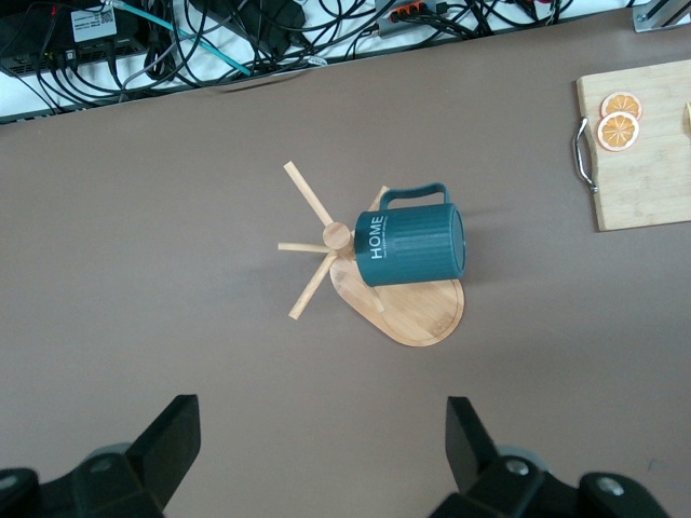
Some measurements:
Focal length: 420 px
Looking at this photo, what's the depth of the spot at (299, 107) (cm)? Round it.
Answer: 67 cm, roughly.
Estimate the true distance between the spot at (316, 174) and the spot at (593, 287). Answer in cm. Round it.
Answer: Around 46 cm.
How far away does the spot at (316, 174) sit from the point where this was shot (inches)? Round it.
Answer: I'd say 26 in.
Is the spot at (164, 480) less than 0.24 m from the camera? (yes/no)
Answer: Yes.
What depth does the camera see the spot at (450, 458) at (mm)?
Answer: Roughly 143 mm from the viewpoint.
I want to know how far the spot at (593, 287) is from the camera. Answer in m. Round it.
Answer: I'd say 0.63 m.
